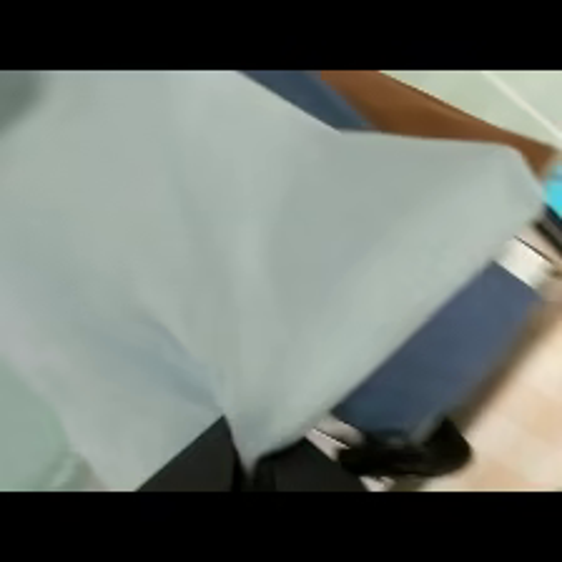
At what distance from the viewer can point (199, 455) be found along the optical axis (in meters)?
0.151
